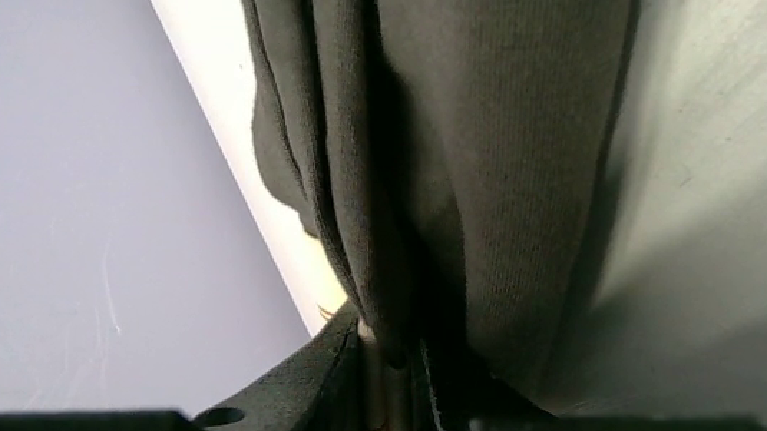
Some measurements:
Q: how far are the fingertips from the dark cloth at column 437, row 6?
I estimate 91 millimeters.

